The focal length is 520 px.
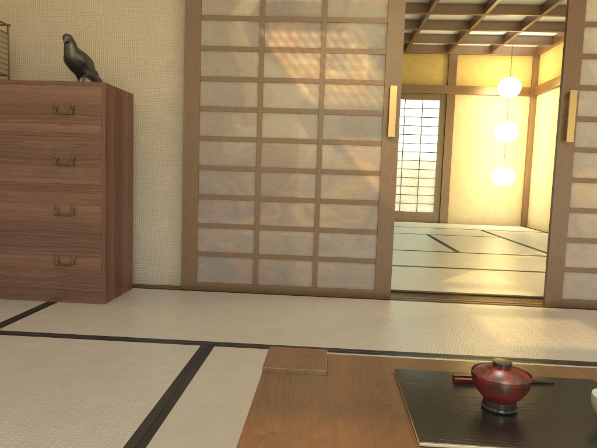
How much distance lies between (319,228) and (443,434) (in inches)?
95.6

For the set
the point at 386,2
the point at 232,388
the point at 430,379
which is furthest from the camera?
the point at 386,2

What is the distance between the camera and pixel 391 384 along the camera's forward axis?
100 centimetres

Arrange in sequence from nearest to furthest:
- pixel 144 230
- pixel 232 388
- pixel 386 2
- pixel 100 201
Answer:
pixel 232 388 → pixel 100 201 → pixel 386 2 → pixel 144 230

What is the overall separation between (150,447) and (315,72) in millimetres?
2360

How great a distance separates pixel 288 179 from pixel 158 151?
0.87 meters

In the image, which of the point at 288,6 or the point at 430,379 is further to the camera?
the point at 288,6

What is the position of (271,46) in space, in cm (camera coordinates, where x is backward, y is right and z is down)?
(-313, -16, -107)

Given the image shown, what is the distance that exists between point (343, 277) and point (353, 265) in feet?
0.31

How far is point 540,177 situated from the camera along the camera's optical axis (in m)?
8.48

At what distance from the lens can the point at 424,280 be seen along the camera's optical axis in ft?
12.5

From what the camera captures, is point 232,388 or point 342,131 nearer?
point 232,388

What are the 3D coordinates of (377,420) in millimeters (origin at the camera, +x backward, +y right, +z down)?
(-848, 130, 323)

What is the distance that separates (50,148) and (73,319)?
3.05 ft

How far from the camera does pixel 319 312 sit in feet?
9.20

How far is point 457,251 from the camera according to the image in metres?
5.48

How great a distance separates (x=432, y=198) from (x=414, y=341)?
23.1ft

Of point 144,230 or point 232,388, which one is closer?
point 232,388

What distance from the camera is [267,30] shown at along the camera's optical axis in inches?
123

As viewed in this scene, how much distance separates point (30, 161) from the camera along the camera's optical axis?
9.11 feet

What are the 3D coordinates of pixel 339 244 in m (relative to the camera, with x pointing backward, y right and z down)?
(-3.21, 0.25, 0.13)

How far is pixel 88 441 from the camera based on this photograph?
1402 mm

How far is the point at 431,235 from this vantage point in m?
6.89
